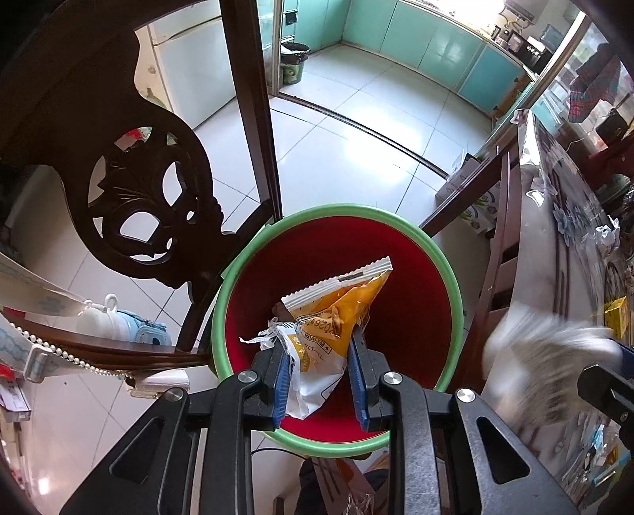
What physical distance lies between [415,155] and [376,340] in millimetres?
1265

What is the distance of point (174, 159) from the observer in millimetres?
203

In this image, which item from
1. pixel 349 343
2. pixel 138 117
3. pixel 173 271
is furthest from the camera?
pixel 173 271

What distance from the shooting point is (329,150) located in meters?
1.147

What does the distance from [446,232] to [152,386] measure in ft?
4.051

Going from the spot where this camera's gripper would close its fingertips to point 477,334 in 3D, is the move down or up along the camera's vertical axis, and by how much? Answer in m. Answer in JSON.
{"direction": "down", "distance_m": 0.055}

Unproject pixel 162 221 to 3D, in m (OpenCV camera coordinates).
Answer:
(-0.169, -0.050, 0.225)

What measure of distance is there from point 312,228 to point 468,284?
103.4 centimetres

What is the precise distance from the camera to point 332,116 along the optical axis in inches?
49.07

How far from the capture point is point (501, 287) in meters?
0.265

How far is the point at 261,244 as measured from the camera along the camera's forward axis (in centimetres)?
23.4

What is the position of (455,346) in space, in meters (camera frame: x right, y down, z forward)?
(0.139, 0.080, 0.209)

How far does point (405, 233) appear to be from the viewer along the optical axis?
0.794ft

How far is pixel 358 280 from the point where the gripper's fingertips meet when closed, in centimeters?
3.6

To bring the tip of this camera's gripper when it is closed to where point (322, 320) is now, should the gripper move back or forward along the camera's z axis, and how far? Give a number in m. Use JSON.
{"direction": "back", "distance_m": 0.020}

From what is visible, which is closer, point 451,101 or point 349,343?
point 349,343

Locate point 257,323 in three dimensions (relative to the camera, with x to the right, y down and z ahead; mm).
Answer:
(-76, 73, 302)

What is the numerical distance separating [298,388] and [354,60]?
2.474 meters

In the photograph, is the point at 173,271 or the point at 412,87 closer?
the point at 173,271

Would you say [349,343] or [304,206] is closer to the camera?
[349,343]

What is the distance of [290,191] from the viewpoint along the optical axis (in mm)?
1039

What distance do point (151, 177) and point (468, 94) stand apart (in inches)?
101.22

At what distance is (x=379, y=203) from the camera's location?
107.4cm

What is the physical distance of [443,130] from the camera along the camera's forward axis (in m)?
1.363

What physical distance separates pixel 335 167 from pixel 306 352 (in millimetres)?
1138

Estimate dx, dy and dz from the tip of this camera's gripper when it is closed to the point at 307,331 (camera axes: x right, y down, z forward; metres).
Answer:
(-0.004, -0.006, -0.023)

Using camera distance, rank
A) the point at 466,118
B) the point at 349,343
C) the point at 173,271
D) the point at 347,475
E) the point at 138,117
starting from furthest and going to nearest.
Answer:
the point at 466,118
the point at 347,475
the point at 173,271
the point at 138,117
the point at 349,343
